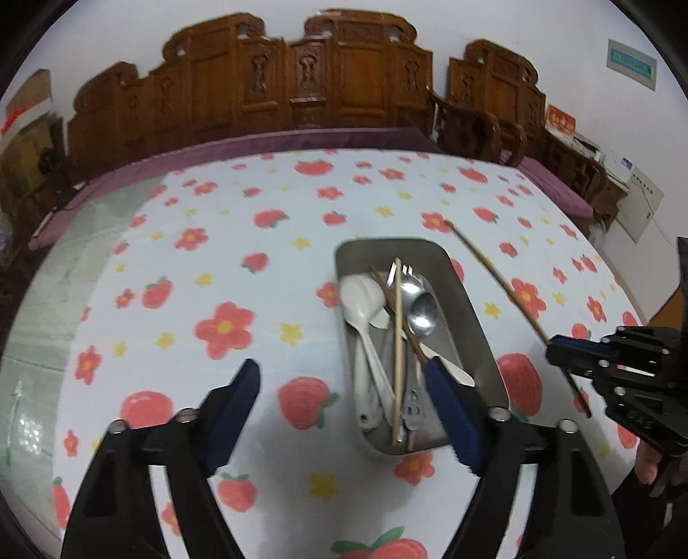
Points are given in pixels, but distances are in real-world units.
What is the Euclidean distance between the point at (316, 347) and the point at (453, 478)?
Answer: It's about 181 millimetres.
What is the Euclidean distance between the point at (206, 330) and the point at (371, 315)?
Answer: It's about 176 millimetres.
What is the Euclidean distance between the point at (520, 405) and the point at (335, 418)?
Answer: It's about 192 millimetres.
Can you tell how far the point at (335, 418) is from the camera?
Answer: Looks like 210 millimetres.
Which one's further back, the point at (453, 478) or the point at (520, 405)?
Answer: The point at (520, 405), it's more distant.
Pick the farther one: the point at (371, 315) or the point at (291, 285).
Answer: Farther: the point at (291, 285)
